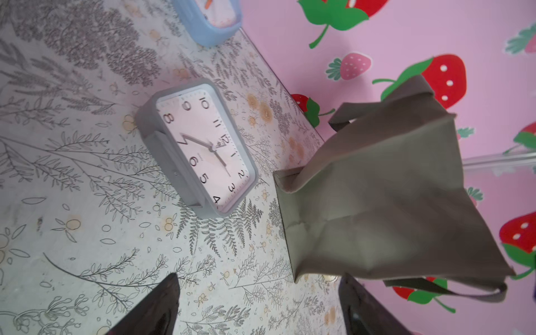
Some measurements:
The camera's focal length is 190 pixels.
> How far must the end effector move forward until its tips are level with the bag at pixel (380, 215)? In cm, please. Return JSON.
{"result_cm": 17.2}
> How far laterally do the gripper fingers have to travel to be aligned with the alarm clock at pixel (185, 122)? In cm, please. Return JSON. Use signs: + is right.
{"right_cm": -8.9}
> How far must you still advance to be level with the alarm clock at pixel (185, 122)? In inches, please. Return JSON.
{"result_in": 6.2}
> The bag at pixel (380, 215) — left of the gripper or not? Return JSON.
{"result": false}
